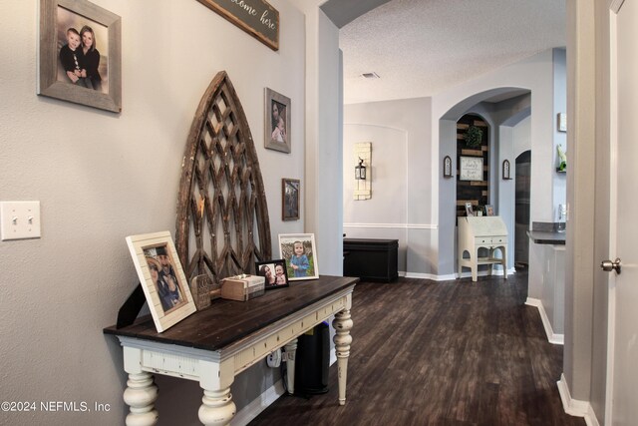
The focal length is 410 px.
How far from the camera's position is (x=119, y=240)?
1.46 m

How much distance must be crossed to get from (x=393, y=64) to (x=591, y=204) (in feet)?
10.4

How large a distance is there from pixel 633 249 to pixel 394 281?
15.5 feet

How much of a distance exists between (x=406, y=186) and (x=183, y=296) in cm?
528

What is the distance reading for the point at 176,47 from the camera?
5.58 feet

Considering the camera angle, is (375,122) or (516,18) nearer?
(516,18)

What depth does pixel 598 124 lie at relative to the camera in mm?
2078

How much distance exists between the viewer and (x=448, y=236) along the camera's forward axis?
20.6 feet

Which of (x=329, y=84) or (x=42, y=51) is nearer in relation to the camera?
(x=42, y=51)

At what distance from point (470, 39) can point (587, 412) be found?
3446 millimetres

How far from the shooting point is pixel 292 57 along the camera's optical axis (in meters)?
2.60

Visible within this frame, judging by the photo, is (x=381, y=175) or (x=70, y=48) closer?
(x=70, y=48)

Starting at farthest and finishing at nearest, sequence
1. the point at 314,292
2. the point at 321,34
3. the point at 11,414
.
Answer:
1. the point at 321,34
2. the point at 314,292
3. the point at 11,414

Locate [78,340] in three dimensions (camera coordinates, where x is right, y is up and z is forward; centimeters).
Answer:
(-77, -41, 131)

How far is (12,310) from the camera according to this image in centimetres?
113

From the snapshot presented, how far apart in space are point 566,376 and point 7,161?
289cm

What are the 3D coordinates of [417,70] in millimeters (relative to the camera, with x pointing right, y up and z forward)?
(1206, 1751, 5023)

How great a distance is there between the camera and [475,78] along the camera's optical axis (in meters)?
5.44

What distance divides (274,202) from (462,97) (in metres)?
4.24

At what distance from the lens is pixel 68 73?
1.26 metres

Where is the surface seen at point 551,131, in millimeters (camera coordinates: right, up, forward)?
(2554, 897, 4488)

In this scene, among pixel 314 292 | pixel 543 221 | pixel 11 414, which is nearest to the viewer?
pixel 11 414

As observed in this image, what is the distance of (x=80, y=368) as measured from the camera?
1312mm
